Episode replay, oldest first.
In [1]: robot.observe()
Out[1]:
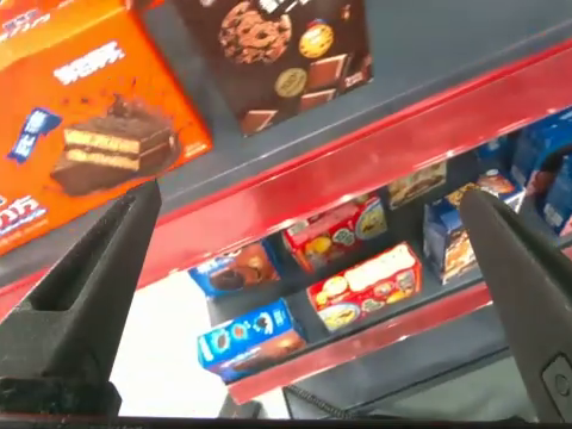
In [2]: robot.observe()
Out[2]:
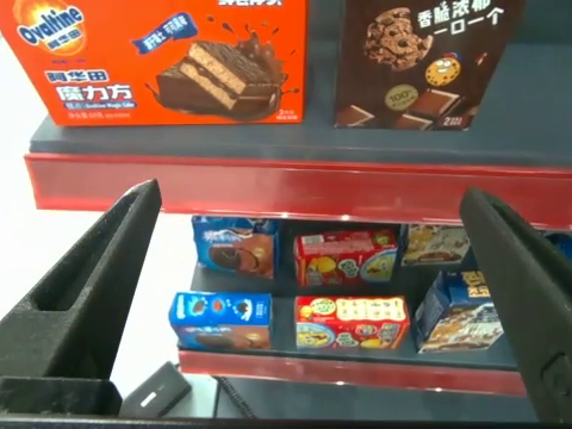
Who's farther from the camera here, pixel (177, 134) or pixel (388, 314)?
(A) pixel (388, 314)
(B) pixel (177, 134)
A
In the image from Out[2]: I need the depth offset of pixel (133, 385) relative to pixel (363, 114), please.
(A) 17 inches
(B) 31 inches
B
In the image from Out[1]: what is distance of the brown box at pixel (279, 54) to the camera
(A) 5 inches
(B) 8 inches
B
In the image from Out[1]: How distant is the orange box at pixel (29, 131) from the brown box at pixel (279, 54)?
5 inches
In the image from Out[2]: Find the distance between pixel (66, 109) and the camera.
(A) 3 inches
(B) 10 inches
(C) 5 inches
B
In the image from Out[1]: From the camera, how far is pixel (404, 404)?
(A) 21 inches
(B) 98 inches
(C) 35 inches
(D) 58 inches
C
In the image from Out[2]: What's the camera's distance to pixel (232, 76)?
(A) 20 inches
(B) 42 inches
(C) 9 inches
C
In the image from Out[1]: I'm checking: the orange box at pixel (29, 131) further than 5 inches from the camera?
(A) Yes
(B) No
A
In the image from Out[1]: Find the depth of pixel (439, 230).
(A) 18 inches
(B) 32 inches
A
